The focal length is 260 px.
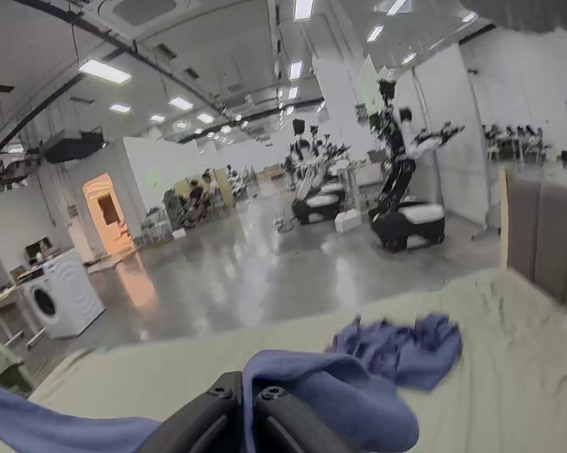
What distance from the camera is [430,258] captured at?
1989 mm

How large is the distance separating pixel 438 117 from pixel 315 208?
2.100m

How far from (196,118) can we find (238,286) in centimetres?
668.0

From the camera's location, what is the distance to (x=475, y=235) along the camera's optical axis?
83.54 inches

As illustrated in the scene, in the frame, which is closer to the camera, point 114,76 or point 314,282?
point 314,282

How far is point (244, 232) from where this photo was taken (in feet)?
14.804

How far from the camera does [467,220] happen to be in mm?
2514

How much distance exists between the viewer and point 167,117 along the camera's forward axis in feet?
23.662

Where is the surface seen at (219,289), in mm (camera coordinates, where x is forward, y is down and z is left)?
(2485, 620, 623)

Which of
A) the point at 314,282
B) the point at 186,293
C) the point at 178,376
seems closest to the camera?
the point at 178,376

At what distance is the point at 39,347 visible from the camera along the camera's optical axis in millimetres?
1821

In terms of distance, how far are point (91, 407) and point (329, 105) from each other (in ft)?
20.490

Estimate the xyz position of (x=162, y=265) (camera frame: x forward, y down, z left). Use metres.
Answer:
(3.924, 0.604, 1.963)

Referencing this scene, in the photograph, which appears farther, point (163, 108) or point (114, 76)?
point (163, 108)

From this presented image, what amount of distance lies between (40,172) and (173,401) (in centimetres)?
813.0

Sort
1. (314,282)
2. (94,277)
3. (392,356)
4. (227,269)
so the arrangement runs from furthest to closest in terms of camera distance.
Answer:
(94,277) > (227,269) > (314,282) > (392,356)

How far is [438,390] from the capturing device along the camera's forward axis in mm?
431

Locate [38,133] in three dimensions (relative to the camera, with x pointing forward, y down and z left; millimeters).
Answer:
(4851, -2973, 6515)

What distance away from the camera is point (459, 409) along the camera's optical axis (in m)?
0.364

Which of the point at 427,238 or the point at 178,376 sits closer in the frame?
the point at 178,376

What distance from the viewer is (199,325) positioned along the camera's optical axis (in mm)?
1890

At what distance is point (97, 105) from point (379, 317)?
885.8cm

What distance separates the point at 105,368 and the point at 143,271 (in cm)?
351.1
